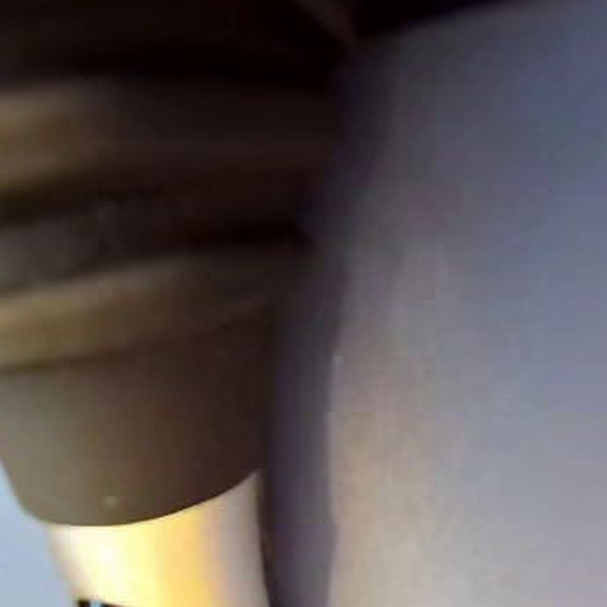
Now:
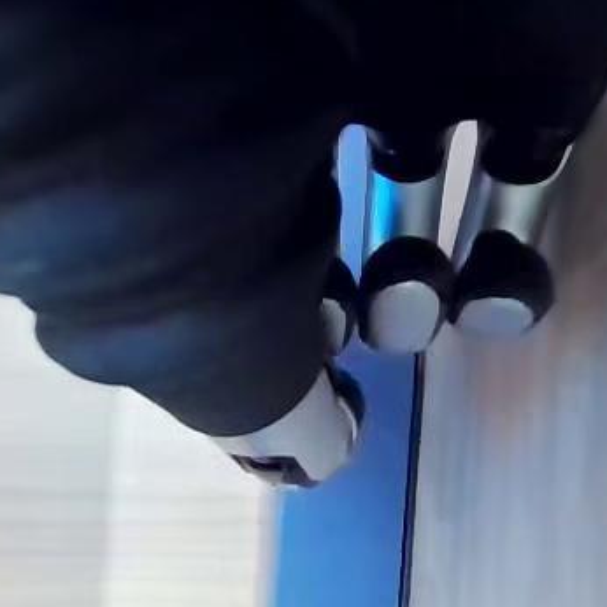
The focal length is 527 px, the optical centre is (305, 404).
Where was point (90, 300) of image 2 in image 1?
on the gripper
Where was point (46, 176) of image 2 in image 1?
on the gripper
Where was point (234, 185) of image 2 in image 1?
on the gripper
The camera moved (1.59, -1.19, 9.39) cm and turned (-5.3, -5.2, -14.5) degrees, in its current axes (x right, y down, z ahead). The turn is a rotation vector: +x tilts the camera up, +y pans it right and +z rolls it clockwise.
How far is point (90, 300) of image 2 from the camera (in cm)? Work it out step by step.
Match in image 1: it moves with the camera, so can't triangulate
Estimated depth ≈ 6.1 cm
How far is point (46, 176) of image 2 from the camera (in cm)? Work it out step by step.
Match in image 1: it moves with the camera, so can't triangulate
Estimated depth ≈ 5.0 cm
